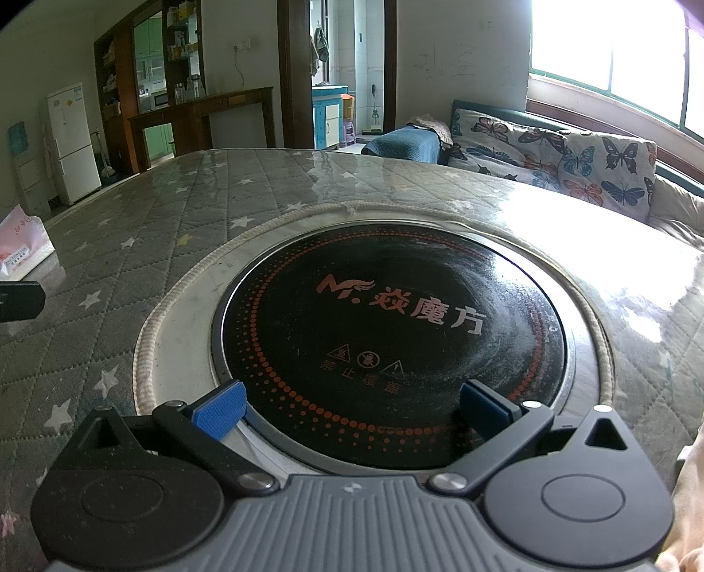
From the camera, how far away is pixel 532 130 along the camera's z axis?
1.329 m

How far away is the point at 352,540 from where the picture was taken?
0.137ft

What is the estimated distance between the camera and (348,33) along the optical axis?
10.612ft

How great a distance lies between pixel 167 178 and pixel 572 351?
598 mm

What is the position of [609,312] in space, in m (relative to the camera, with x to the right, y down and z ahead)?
(0.197, 0.017, 0.194)

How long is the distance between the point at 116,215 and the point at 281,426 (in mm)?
403

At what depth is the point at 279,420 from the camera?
0.141 meters

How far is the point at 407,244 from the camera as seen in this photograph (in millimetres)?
271

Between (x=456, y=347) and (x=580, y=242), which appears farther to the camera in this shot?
(x=580, y=242)

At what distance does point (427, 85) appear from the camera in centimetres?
164.4

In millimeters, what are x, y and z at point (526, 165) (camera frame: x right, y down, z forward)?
(845, -599, 1368)

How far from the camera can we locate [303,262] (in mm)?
251

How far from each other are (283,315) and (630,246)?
15.30 inches

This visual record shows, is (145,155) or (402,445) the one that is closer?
(402,445)

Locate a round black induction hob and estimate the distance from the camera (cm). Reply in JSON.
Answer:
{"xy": [388, 353], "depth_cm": 17.5}

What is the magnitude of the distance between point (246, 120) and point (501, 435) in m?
2.698

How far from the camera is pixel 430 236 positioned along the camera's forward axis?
0.282 m

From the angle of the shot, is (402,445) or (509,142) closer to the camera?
(402,445)

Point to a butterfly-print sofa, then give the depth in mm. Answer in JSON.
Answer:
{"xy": [565, 163], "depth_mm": 1280}
